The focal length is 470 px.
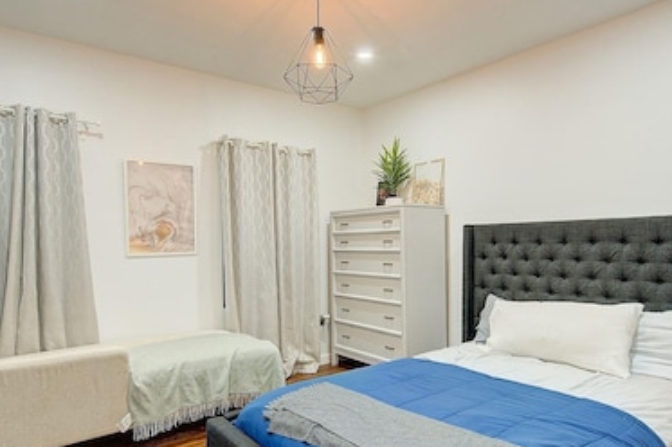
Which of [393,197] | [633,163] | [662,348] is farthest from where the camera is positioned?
[393,197]

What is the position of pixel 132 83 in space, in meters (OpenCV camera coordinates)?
(-1.49, -1.01, 3.59)

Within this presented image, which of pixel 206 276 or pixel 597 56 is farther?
pixel 206 276

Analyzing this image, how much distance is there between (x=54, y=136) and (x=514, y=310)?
315cm

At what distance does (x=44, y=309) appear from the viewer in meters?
3.04

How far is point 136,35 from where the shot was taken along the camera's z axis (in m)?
3.22

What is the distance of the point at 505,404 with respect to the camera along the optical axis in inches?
75.9

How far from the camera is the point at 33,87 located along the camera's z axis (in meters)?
3.18

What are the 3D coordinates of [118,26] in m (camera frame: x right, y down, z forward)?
(-1.36, -1.23, 3.09)

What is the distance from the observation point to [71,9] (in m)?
2.88

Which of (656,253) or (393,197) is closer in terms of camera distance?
(656,253)

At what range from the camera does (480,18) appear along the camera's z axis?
9.61 ft

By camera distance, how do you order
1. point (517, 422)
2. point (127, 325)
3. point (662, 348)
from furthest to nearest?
point (127, 325) → point (662, 348) → point (517, 422)

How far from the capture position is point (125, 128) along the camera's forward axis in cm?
354

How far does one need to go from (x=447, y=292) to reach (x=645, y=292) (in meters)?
1.53

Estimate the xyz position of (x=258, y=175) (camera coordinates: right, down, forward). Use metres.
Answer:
(-0.65, -0.39, 4.04)

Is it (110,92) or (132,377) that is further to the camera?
(110,92)

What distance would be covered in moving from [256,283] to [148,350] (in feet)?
3.46

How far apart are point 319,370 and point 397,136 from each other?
226cm

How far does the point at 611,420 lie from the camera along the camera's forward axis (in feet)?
5.67

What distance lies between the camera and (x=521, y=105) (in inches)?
134

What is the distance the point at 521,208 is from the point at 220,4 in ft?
7.77

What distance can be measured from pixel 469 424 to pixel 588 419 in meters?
0.46
